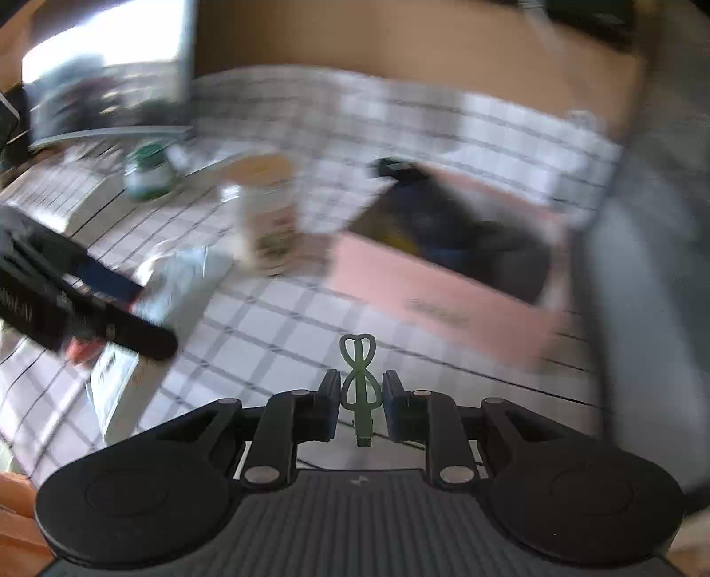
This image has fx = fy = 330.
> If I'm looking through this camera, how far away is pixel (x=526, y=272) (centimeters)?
Roughly 28.3 cm.
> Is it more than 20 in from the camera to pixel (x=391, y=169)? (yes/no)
No.
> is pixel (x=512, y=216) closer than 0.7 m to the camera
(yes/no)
Yes.
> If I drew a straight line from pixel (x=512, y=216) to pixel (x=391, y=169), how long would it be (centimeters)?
Looks like 17.2 cm.
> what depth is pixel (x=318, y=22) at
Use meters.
Estimated at 0.339 m.
